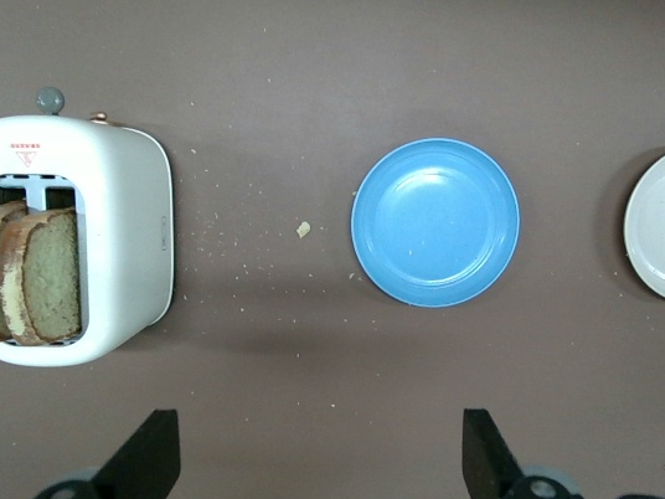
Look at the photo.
Out of pixel <96, 492> and pixel <267, 497>, which one is the farther away? pixel <267, 497>
Give me the direct distance from pixel <645, 5> to pixel <395, 55>. 306 mm
Out of pixel <467, 446> and pixel <339, 30>, which one is the farther away? pixel <339, 30>
distance from camera to pixel <240, 195>? 576 mm
Judging from the image, how far is pixel <96, 492> from pixel <267, 497>? 584 mm
What depth does the camera see pixel <395, 55> at? 554 mm
Not the pixel distance, the real one: how far is pixel <240, 195> from pixel <339, 30>? 225 mm
